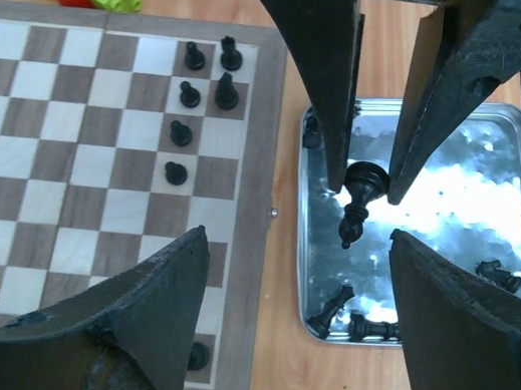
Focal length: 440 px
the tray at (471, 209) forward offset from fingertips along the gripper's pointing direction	0.121 metres
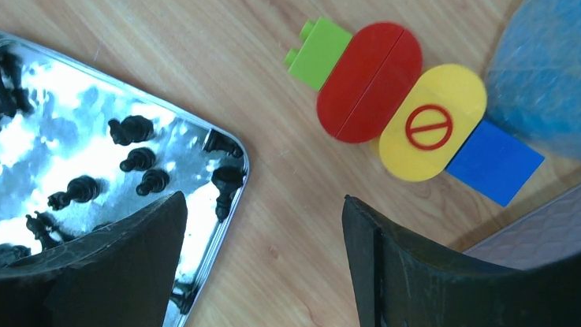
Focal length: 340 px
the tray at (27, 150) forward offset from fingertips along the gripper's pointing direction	0.064 metres
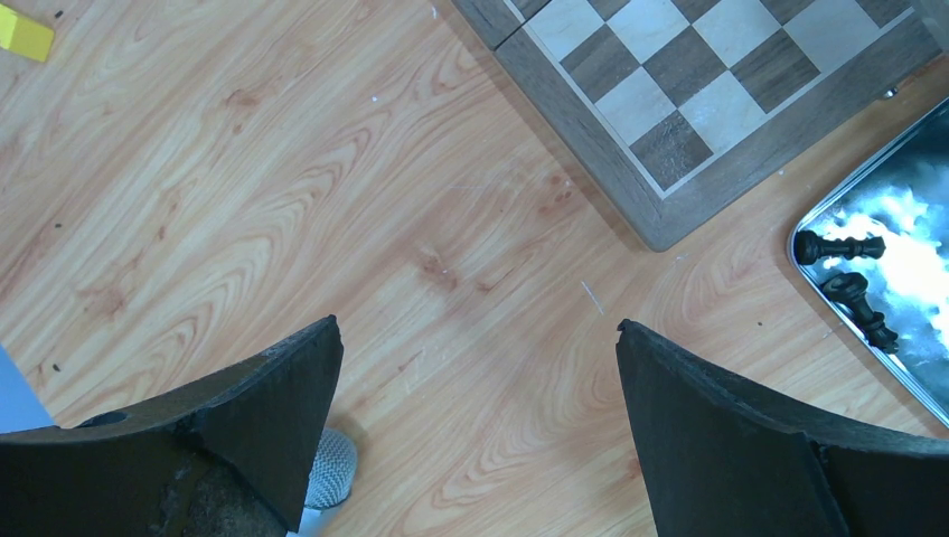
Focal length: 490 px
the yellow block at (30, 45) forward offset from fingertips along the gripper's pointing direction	0.266 metres
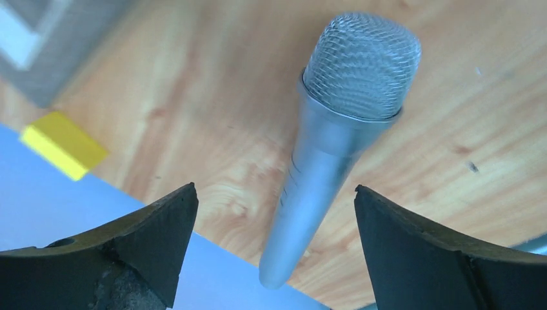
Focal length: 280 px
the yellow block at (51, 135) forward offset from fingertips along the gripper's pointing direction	0.063 metres
